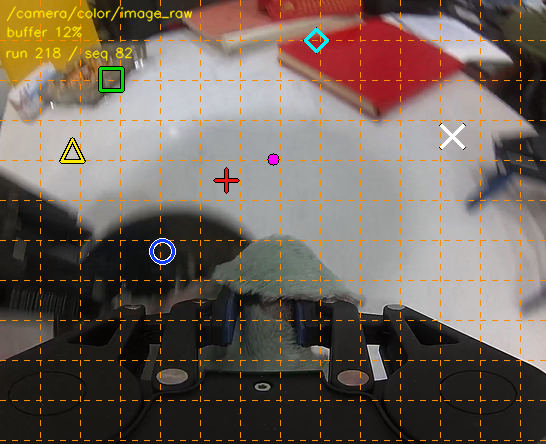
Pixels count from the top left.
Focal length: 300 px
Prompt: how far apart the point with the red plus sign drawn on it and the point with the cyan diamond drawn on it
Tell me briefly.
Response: Close to 0.261 m.

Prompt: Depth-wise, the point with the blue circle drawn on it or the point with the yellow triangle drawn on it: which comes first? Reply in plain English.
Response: Looks like the point with the blue circle drawn on it.

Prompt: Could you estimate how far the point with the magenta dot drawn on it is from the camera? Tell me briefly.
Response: Estimated at 0.278 m.

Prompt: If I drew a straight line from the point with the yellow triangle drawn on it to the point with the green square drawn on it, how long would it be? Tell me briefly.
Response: Roughly 0.123 m in a straight line.

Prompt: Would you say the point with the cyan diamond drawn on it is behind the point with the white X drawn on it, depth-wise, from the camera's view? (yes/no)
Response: Yes.

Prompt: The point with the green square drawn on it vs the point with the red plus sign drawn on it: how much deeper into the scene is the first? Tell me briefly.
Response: 0.083 m farther.

